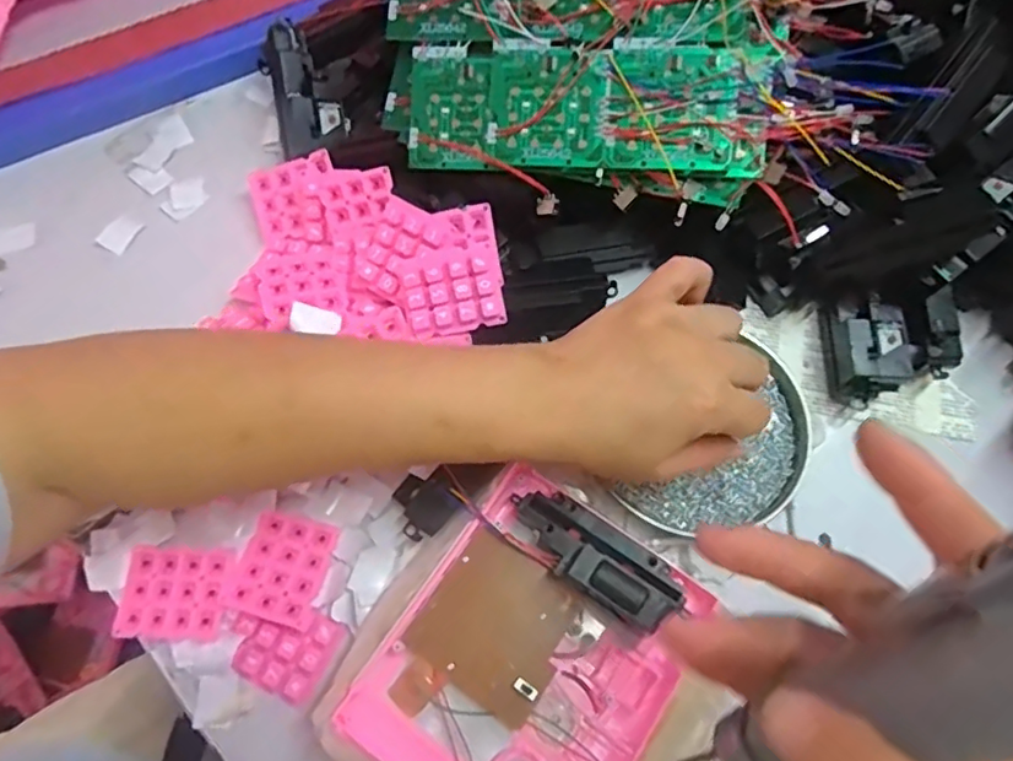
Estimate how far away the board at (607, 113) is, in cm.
42.0
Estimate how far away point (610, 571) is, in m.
0.34
